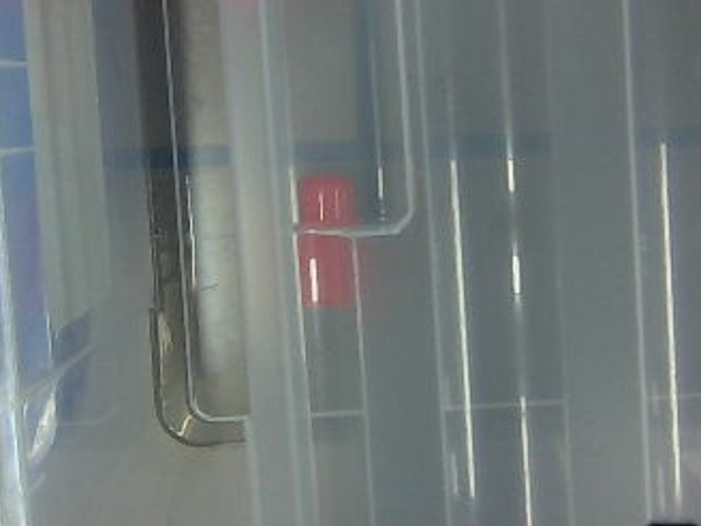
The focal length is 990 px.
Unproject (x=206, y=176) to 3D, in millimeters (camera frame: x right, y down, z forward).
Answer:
(-68, -41, 464)

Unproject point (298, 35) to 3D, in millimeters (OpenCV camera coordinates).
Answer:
(-24, -106, 456)

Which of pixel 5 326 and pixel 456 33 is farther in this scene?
pixel 456 33

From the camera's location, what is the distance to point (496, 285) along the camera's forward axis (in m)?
0.48

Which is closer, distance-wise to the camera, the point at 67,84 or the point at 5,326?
the point at 5,326

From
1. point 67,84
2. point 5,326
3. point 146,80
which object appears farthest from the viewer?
point 146,80

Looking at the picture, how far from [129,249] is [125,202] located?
21 millimetres

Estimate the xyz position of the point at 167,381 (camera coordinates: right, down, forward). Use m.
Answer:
(-0.088, 0.057, 0.477)

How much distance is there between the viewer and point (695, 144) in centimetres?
47.7

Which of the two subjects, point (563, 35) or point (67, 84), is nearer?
point (67, 84)

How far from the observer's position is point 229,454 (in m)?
0.48

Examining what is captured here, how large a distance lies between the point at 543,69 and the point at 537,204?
0.06 metres

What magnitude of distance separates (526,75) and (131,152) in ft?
0.61

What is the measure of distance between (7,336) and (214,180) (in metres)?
0.18

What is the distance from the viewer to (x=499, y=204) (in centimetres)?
47.6

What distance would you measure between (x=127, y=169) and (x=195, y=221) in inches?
1.98

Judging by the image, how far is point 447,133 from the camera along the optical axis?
469 mm

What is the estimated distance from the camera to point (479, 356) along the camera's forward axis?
486mm

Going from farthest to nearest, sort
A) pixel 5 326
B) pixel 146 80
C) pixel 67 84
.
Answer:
pixel 146 80, pixel 67 84, pixel 5 326

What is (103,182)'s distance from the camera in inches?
15.50

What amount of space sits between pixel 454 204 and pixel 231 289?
113mm

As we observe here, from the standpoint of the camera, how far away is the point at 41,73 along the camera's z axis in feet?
1.07

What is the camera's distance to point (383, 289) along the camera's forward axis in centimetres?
47.8
